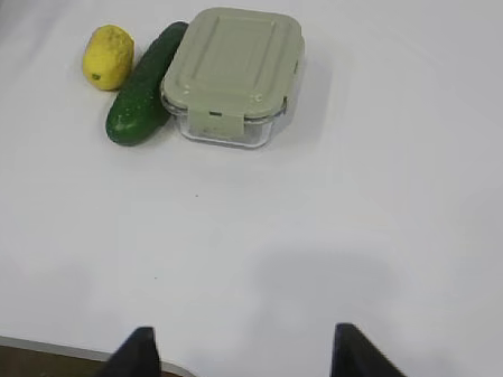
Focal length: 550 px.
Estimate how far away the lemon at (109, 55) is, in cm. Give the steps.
Physical size ~ 6.0 cm
Opposite edges: (94, 86), (123, 29)
Apparent size = sqrt((123 - 94)**2 + (86 - 29)**2) = 64 px
Distance from the camera = focal length * physical size / apparent size = 550 * 6.0 / 64 = 51.6 cm
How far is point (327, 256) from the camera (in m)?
0.416
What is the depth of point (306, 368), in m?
0.365
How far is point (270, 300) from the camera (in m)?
0.394
